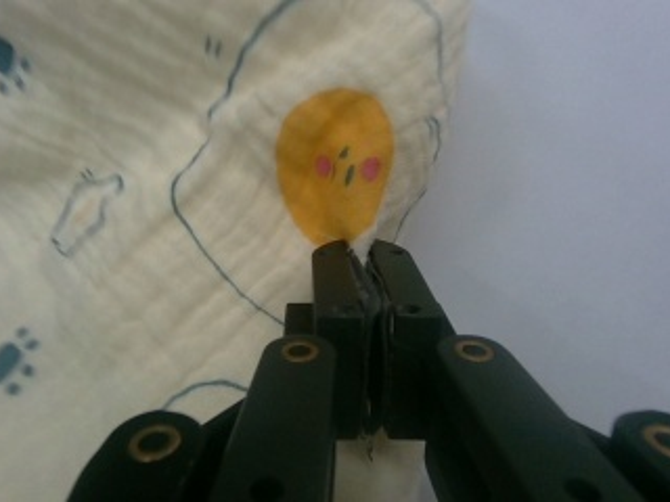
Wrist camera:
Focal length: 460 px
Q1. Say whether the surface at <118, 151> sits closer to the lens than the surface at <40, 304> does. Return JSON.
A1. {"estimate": false}

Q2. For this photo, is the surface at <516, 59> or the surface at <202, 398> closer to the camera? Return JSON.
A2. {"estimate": "surface at <202, 398>"}

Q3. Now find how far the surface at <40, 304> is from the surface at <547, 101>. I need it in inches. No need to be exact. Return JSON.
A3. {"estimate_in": 6}

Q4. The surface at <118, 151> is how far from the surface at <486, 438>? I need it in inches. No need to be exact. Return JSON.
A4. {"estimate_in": 5}

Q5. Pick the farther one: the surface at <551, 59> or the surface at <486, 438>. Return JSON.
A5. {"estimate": "surface at <551, 59>"}

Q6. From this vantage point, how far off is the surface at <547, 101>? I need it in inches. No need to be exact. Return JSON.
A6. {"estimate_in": 6}

